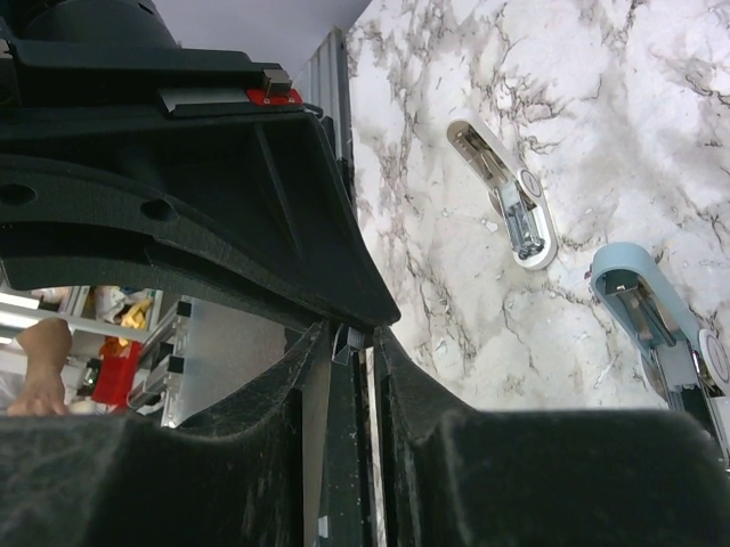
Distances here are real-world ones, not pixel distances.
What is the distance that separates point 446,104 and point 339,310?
332mm

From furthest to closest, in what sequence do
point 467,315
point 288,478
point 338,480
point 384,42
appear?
point 384,42 → point 338,480 → point 467,315 → point 288,478

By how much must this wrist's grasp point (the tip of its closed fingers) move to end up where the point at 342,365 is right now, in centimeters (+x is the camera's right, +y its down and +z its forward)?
(-1.9, 6.6, 28.1)

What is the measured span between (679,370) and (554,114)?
19.6cm

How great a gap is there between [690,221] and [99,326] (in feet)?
7.129

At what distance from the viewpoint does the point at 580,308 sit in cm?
25.8

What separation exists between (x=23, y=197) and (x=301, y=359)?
0.082 metres

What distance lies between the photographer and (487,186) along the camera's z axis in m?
0.305

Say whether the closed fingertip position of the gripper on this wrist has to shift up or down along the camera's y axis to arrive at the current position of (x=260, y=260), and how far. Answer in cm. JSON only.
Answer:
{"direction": "up", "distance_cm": 2.4}

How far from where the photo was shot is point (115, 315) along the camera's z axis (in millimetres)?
2074

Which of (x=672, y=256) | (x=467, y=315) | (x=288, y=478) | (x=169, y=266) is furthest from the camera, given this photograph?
(x=467, y=315)

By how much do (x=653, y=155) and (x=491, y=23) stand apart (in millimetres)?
222

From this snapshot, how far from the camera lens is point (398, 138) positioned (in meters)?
0.463

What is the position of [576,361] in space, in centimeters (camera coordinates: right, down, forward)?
(11.7, 4.8, 25.1)

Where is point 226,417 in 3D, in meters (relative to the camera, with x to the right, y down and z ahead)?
(-0.024, 0.023, 0.074)

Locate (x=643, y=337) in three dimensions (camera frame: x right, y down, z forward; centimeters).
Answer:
(12.0, 2.7, 19.3)

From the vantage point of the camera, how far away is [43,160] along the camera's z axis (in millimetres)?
106

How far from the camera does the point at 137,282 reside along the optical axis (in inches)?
6.01

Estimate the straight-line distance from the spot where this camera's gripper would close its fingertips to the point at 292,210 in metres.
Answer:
0.046

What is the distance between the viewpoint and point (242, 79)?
0.486 feet

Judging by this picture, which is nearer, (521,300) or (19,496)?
(19,496)

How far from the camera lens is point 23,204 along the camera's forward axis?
0.112 metres

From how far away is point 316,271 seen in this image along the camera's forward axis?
0.472 ft

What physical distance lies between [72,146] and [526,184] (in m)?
0.250

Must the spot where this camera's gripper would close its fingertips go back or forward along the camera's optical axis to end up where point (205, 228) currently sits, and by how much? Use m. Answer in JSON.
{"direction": "back", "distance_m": 0.022}

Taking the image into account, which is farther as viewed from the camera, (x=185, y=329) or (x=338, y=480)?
(x=185, y=329)

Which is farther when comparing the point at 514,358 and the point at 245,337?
the point at 245,337
